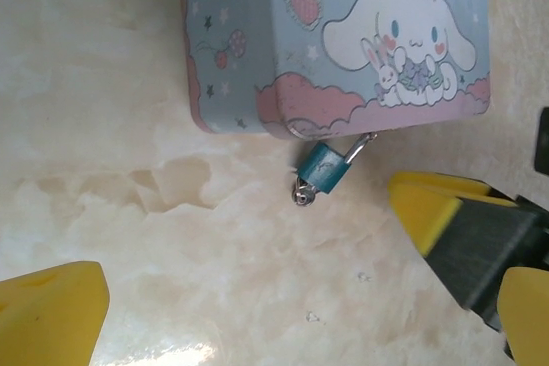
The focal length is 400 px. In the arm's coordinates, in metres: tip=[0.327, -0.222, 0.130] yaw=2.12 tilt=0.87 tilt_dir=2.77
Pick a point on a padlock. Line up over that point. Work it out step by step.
Padlock: pixel (323, 168)
Where the gripper would land: (129, 222)
Offset right in the image ≈ 0.102 m
Offset up in the image ≈ 0.023 m
Image right, in the arm's axes = (cos(yaw), sin(yaw)) = (cos(2.12), sin(2.12)) = (-0.522, 0.853)
Image up, in the arm's axes = (-sin(yaw), cos(yaw)) = (-0.853, -0.522)
Move = offset right × image right + offset up × image up = 0.102 × (-0.522, 0.853) + 0.023 × (-0.853, -0.522) = (-0.073, 0.075) m
New position = tip + move = (0.327, -0.222) + (-0.073, 0.075) = (0.254, -0.147) m
Distance to move = √((-0.073)² + 0.075²) = 0.105 m
Lined up before moving (within 0.02 m)? 0.105 ≥ 0.02, so no
